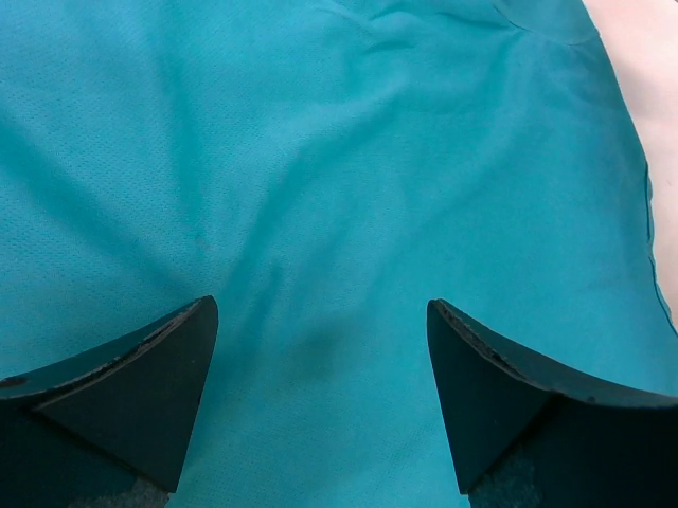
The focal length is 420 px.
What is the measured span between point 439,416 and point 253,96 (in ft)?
0.621

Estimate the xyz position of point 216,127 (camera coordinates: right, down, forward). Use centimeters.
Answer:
(-5.3, -5.8, 18.4)

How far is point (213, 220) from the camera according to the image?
0.178 meters

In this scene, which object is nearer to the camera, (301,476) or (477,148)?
(301,476)

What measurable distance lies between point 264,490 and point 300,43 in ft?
0.697

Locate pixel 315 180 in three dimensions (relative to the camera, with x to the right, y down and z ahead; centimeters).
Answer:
(-1.1, -3.9, 20.6)

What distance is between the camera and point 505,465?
0.263ft

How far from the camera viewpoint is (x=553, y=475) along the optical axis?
0.064 m

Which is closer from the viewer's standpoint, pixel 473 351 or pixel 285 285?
pixel 473 351

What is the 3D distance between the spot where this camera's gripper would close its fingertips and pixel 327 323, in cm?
5.2

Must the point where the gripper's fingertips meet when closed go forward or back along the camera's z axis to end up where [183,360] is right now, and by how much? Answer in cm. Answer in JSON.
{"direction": "back", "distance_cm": 3.2}

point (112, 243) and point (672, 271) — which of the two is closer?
point (112, 243)

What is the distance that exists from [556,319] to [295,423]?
211 mm

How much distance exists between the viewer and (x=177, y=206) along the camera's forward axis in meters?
0.171

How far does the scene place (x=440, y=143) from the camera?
25.7cm

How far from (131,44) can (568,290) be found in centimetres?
31.4

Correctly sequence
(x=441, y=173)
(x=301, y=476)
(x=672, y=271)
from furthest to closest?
1. (x=672, y=271)
2. (x=441, y=173)
3. (x=301, y=476)

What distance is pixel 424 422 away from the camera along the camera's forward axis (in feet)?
0.720

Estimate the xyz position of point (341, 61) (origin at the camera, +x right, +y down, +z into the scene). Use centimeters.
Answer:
(0.3, -10.7, 22.5)

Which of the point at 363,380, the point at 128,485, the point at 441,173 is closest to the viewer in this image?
the point at 128,485

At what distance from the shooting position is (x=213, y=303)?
146mm

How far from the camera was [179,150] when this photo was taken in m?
0.174

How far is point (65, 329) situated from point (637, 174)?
0.470m

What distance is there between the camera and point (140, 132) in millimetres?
167

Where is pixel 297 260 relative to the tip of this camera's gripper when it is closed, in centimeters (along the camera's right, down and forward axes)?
(-1.3, -1.6, 4.6)

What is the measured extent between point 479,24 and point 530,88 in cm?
6.3

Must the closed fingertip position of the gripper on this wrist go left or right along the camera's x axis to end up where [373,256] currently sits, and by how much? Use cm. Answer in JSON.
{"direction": "right", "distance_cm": 2.4}
